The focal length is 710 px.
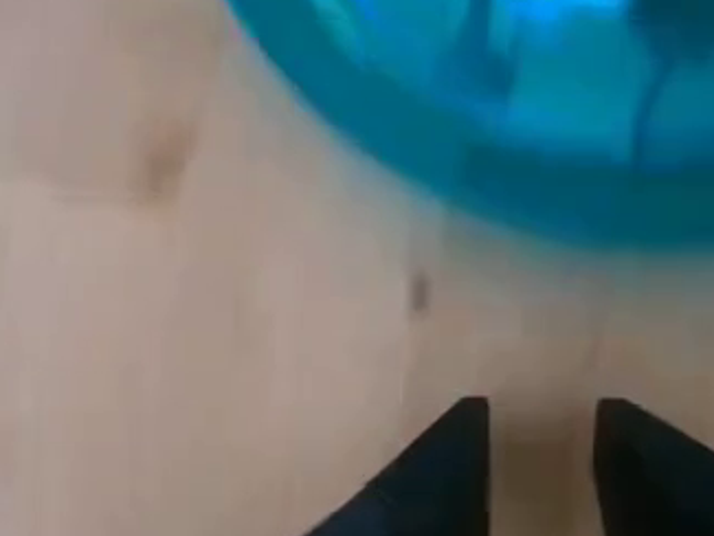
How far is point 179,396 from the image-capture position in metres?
0.12

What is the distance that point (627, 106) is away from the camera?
112mm

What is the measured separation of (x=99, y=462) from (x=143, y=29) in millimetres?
77

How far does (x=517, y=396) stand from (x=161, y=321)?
61 mm

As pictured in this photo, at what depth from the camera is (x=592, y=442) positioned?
0.341 ft

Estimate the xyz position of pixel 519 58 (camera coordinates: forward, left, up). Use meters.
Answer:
(0.118, -0.027, 0.035)

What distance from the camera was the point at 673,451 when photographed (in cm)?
7.9

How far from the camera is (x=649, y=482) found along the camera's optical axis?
7.5cm

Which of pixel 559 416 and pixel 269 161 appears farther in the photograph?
pixel 269 161

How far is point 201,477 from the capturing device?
0.392ft

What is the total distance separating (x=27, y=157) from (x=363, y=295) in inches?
2.66

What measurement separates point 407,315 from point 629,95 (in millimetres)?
51

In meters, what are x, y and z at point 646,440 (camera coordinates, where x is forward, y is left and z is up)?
(0.082, -0.036, -0.021)

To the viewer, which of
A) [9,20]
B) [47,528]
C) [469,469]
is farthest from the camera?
[9,20]

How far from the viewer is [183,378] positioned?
12.4 cm

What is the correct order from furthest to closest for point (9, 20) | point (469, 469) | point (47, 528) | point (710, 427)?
point (9, 20) → point (47, 528) → point (710, 427) → point (469, 469)

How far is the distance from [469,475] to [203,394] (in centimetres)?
6.0

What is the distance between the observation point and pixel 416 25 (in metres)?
0.12

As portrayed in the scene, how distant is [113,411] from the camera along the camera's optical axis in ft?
0.41

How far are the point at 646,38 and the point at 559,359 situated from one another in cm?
5.5

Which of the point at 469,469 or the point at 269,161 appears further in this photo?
the point at 269,161

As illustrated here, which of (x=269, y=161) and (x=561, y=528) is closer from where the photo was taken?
(x=561, y=528)

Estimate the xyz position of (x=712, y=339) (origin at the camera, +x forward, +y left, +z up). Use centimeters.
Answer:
(10.2, -5.5, -1.1)
